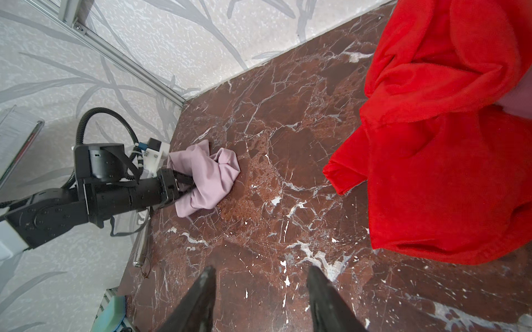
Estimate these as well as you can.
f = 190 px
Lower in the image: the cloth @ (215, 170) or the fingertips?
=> The fingertips
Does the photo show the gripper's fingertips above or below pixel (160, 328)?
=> Above
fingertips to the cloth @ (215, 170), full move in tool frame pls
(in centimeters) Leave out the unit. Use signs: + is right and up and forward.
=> -9.8, -11.7, 33.1
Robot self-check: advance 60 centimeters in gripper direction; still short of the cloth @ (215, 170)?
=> Nope
